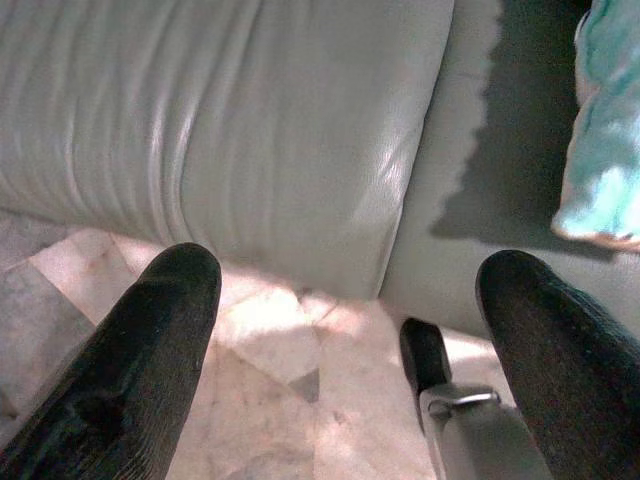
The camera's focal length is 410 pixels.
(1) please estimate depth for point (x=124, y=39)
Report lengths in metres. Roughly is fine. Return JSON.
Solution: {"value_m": 0.31}
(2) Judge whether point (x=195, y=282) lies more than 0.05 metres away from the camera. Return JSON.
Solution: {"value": true}
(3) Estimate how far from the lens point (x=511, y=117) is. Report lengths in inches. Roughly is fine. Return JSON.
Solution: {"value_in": 10}
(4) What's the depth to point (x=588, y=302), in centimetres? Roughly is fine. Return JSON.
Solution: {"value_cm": 7}
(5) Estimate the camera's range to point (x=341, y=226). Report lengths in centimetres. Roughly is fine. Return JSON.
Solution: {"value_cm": 27}
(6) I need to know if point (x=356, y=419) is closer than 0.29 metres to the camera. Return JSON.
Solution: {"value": false}
